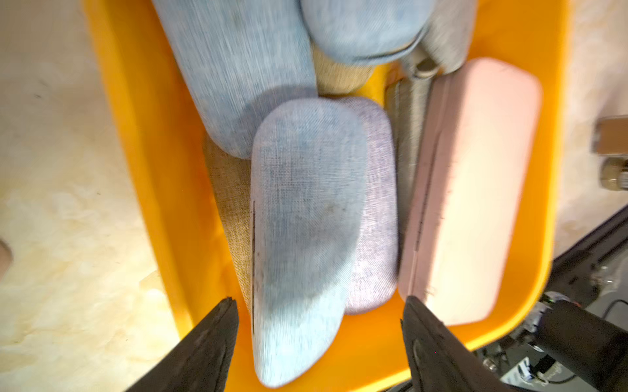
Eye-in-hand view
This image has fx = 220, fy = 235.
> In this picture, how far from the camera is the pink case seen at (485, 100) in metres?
About 0.136m.
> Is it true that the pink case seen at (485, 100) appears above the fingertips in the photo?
Yes.
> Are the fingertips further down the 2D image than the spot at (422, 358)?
No.
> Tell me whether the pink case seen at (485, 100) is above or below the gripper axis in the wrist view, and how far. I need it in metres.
Should be 0.073m up.
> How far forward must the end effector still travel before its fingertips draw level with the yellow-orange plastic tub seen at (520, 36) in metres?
Roughly 0.126m ahead of the tips.
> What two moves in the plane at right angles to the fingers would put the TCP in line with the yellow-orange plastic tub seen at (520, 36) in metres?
Move 0.148m right and 0.110m up to align with the yellow-orange plastic tub seen at (520, 36).
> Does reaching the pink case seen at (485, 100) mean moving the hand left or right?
The answer is right.
